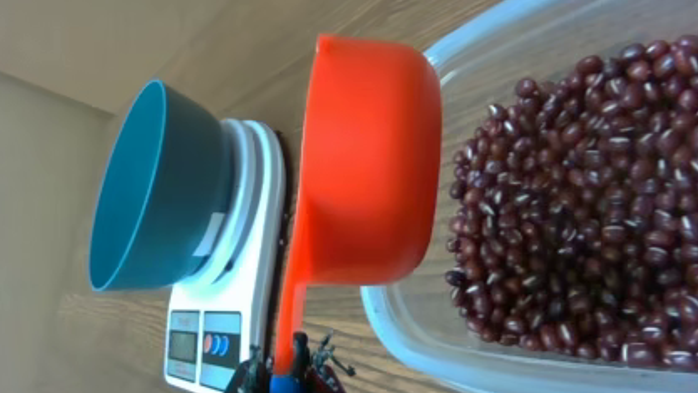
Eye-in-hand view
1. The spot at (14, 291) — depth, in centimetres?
about 101.9 centimetres
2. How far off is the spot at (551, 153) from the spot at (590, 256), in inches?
about 1.4 inches
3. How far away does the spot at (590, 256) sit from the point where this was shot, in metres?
about 0.178 metres
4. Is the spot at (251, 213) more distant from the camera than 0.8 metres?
no
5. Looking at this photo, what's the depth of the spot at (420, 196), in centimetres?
about 11.4 centimetres
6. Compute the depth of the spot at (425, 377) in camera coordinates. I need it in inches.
about 10.1 inches
